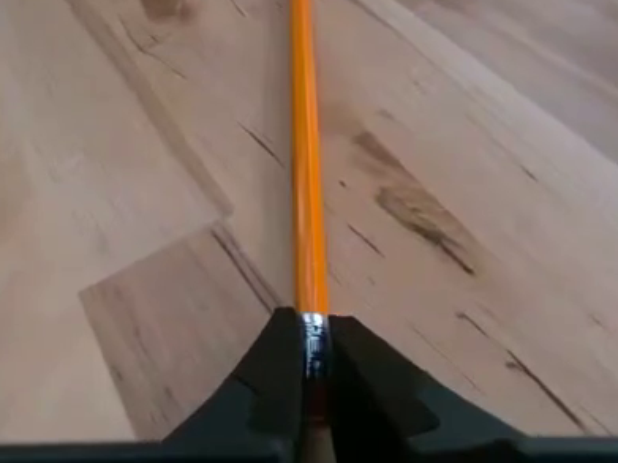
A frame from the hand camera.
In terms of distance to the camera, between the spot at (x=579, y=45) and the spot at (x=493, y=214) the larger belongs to the spot at (x=579, y=45).
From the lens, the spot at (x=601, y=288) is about 4 inches away.
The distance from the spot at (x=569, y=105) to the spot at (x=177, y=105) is 3 inches.
